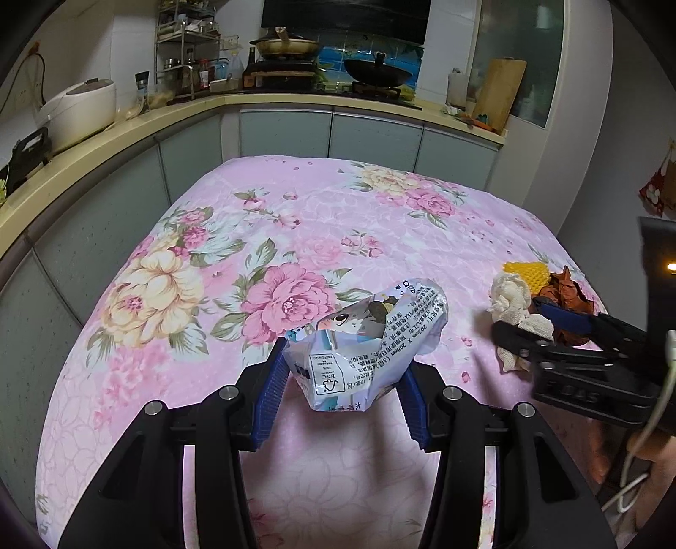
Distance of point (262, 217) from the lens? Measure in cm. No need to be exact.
Around 27 cm.
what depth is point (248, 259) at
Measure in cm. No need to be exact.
Around 22 cm.
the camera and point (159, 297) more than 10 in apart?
Nope.
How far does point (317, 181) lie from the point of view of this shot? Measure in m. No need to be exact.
Around 0.35 m.
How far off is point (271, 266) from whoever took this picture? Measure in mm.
Around 222 mm.
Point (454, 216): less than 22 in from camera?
Yep.
